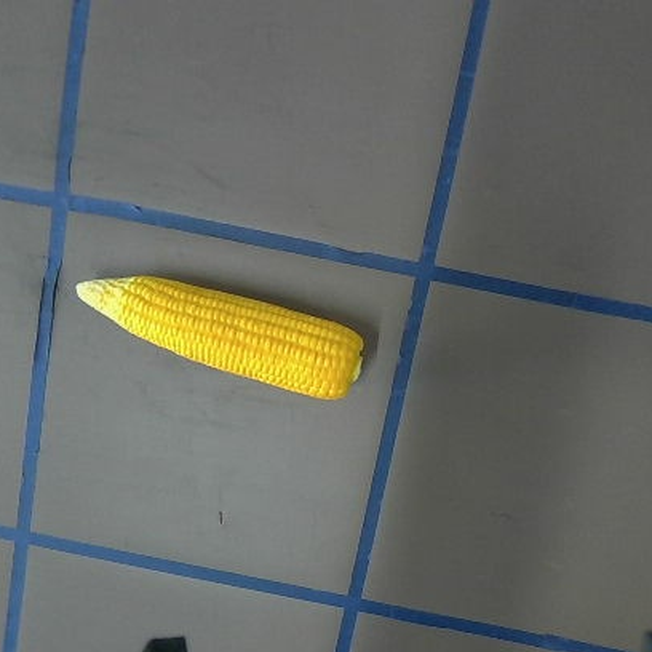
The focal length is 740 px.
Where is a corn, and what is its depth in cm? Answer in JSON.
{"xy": [262, 342], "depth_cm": 44.3}
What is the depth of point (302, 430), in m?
0.50
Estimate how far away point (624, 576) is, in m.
0.51
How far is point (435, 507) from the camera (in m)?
0.51
